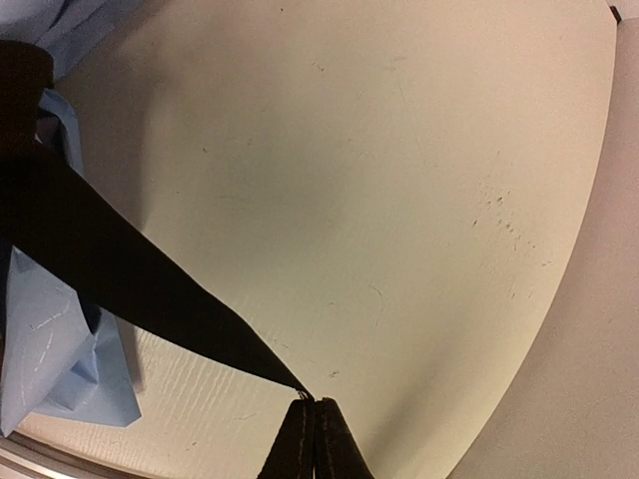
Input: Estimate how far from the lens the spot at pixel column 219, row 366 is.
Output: Looks like 189 mm.
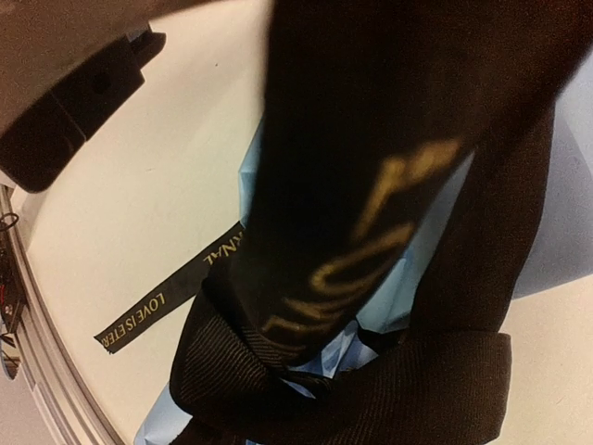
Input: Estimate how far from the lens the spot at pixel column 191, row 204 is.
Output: Looks like 241 mm.
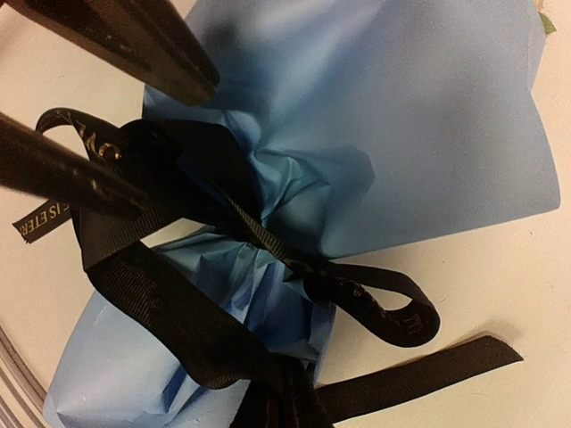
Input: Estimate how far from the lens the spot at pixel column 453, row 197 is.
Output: Looks like 160 mm.
